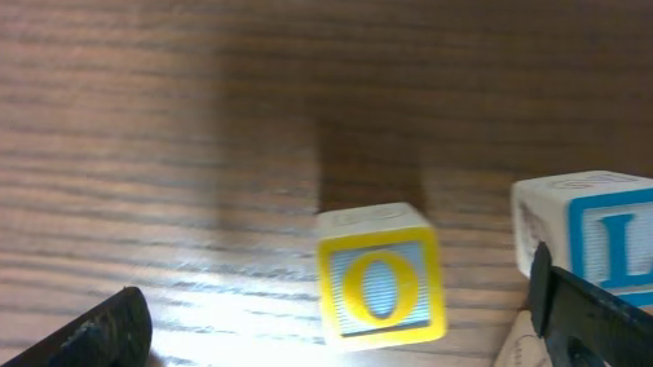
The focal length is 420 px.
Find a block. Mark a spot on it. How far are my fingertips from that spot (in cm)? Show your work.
Where the fingertips would meet: pixel (329, 317), depth ~ 9.5 cm
Block: pixel (379, 264), depth ~ 10.1 cm
Forward = object depth - fingertip depth = 10.1 - 9.5 = 0.6 cm
Right of the fingertips ~ 1.2 cm
Down from the fingertips ~ -1.1 cm
Straight-line distance = sqrt(forward**2 + right**2 + down**2) = sqrt(0.6**2 + 1.2**2 + (-1.1)**2) = 1.7 cm
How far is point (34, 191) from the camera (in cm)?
12.7
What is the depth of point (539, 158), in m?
0.131
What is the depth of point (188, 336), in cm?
13.3
